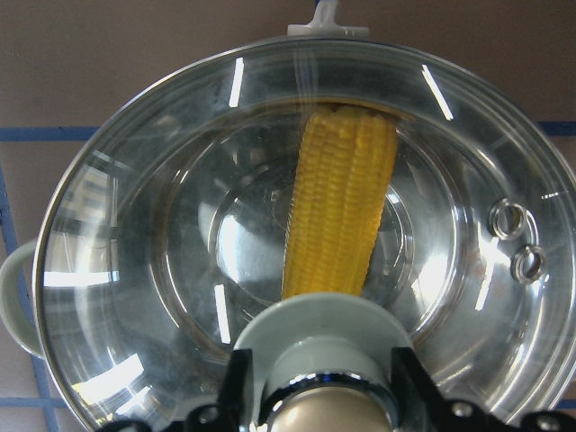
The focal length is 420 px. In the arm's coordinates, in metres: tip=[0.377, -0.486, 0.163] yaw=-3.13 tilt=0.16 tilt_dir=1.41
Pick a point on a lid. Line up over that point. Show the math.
Lid: at (160, 252)
Going straight down, the gripper lands at: (315, 291)
Error right in the picture ≈ -0.088 m
Error up in the picture ≈ 0.019 m
Picture right, in the arm's axes = (cos(yaw), sin(yaw)) = (cos(-3.13), sin(-3.13)) = (-1.000, -0.012)
Picture up, in the arm's axes = (-sin(yaw), cos(yaw)) = (0.012, -1.000)
Move = error right × picture right + error up × picture up = -0.088 × (-1.000, -0.012) + 0.019 × (0.012, -1.000) = (0.088, -0.018) m
Target = tip + move = (0.377, -0.486) + (0.088, -0.018) = (0.465, -0.504) m
Length of the move = √(0.088² + (-0.018)²) = 0.090 m
Lined up before the move (within 0.02 m)? 0.090 ≥ 0.02, so no
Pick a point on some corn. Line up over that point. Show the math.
Corn: at (348, 146)
Going straight down, the gripper lands at: (315, 291)
Error right in the picture ≈ 0.016 m
Error up in the picture ≈ 0.079 m
Picture right, in the arm's axes = (cos(yaw), sin(yaw)) = (cos(-3.13), sin(-3.13)) = (-1.000, -0.012)
Picture up, in the arm's axes = (-sin(yaw), cos(yaw)) = (0.012, -1.000)
Move = error right × picture right + error up × picture up = 0.016 × (-1.000, -0.012) + 0.079 × (0.012, -1.000) = (-0.015, -0.079) m
Target = tip + move = (0.377, -0.486) + (-0.015, -0.079) = (0.362, -0.565) m
Length of the move = √((-0.015)² + (-0.079)²) = 0.080 m
Lined up before the move (within 0.02 m)? 0.080 ≥ 0.02, so no
